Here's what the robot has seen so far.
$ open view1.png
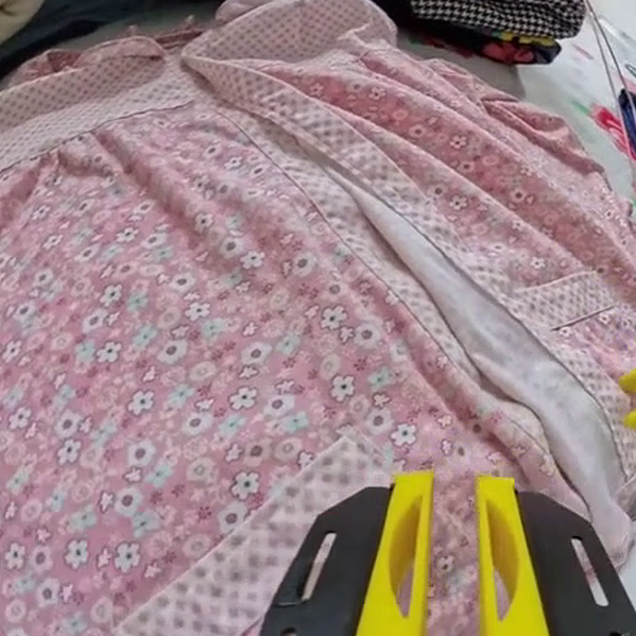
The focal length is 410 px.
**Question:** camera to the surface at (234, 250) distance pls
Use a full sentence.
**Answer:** The surface at (234, 250) has a depth from the camera of 23.3 centimetres.

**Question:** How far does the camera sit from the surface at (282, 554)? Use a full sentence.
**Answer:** The z-distance from the camera to the surface at (282, 554) is 14.8 centimetres.

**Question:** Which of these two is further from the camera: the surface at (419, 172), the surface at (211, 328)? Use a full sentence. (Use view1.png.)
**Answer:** Of the two, the surface at (419, 172) and the surface at (211, 328), the farther is the surface at (419, 172).

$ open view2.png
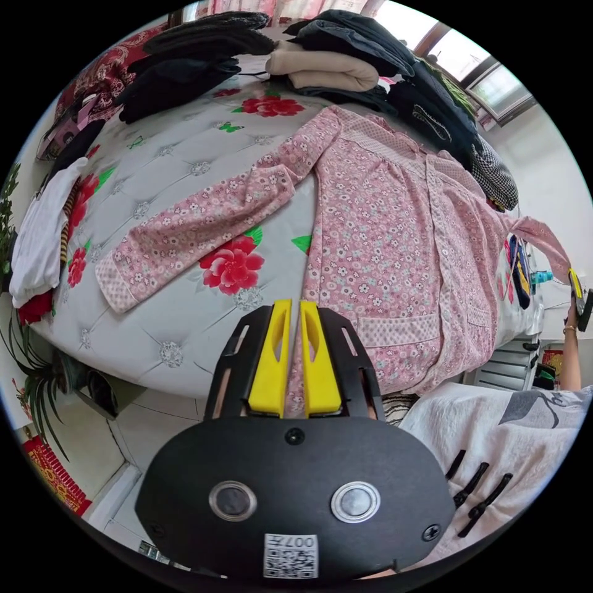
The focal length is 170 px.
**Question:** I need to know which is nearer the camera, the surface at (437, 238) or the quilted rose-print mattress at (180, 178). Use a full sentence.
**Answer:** Between the surface at (437, 238) and the quilted rose-print mattress at (180, 178), the lens is nearest to the quilted rose-print mattress at (180, 178).

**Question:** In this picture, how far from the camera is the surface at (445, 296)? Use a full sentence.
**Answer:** Seen from the camera, the surface at (445, 296) lies at a depth of 22.3 centimetres.

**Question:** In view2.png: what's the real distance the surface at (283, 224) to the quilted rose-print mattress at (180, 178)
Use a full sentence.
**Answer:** The vector from the surface at (283, 224) to the quilted rose-print mattress at (180, 178) has a length of 17.8 centimetres.

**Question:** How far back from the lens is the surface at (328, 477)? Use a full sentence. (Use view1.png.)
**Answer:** The surface at (328, 477) sits 16.8 centimetres from the camera.

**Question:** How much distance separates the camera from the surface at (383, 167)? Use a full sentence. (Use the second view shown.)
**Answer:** The surface at (383, 167) has a depth from the camera of 23.2 centimetres.

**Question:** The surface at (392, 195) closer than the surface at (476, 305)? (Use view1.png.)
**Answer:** No.

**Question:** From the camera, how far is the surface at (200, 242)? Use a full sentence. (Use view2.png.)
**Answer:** The surface at (200, 242) appears at a camera distance of 17.0 centimetres.

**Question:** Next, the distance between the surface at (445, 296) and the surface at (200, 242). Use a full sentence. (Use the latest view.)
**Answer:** The Euclidean distance from the surface at (445, 296) to the surface at (200, 242) measures 35.6 centimetres.

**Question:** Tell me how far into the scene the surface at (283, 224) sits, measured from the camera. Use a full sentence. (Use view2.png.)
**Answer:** The camera sees the surface at (283, 224) at a depth of 19.8 centimetres.

